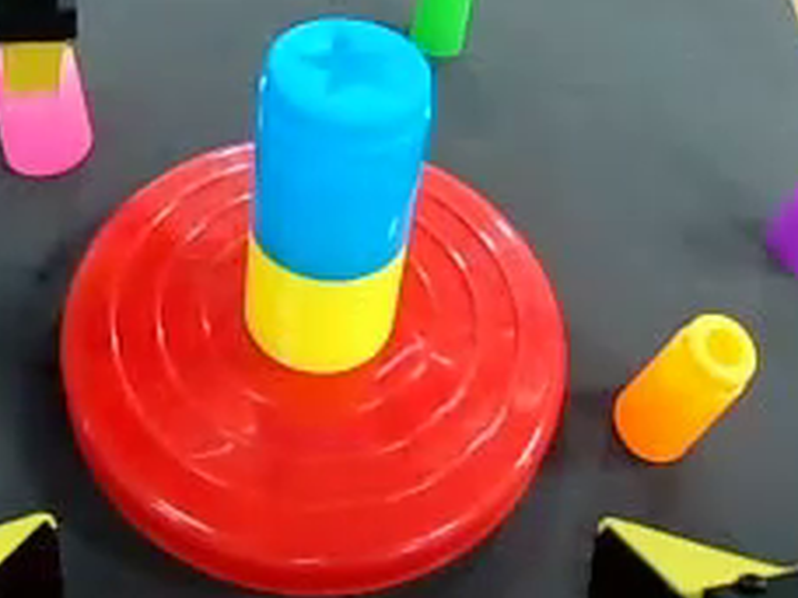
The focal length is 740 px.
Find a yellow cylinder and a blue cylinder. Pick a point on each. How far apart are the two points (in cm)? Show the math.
Yellow cylinder: pixel (309, 323), depth ~ 20.8 cm
Blue cylinder: pixel (341, 138), depth ~ 15.9 cm
Gap in the image plane ~ 4.5 cm
Depth gap = 20.8 - 15.9 = 4.9 cm
Distance = sqrt(gap in the image plane**2 + depth gap**2) = sqrt(4.5**2 + 4.9**2) = 6.7 cm
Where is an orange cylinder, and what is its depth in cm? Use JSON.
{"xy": [698, 375], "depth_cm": 20.6}
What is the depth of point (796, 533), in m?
0.22
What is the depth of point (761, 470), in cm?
23.8
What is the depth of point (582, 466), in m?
0.24
